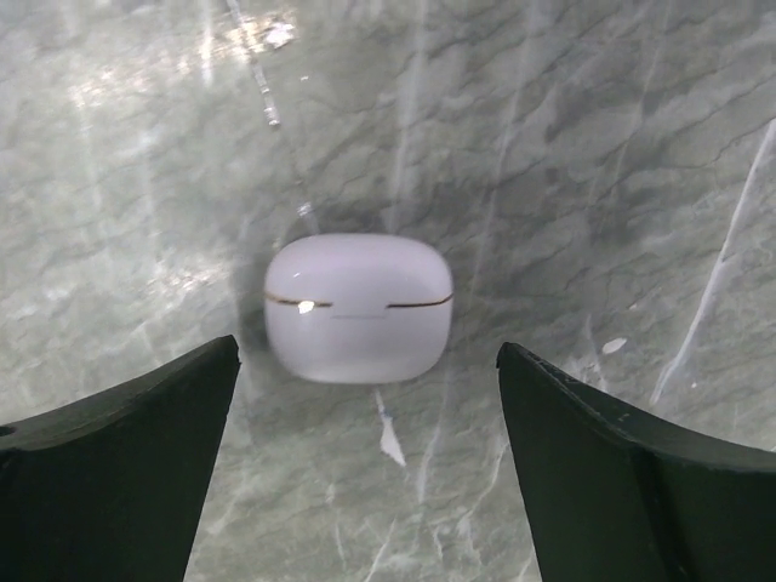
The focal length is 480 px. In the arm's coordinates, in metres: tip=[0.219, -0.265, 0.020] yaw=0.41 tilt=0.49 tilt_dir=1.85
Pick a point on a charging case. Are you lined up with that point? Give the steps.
Charging case: at (359, 303)
Spot straight below the gripper: (367, 350)
Error right in the image ≈ -0.003 m
Error up in the image ≈ 0.022 m
Image right, in the arm's axes = (cos(yaw), sin(yaw)) = (cos(0.41), sin(0.41)) = (0.917, 0.399)
Image up, in the arm's axes = (-sin(yaw), cos(yaw)) = (-0.399, 0.917)
Move = error right × image right + error up × image up = -0.003 × (0.917, 0.399) + 0.022 × (-0.399, 0.917) = (-0.012, 0.019) m
New position = tip + move = (0.219, -0.265) + (-0.012, 0.019) = (0.207, -0.246) m
Distance to move = √((-0.012)² + 0.019²) = 0.022 m
Lined up (within 0.02 m)? 0.022 ≥ 0.02, so no
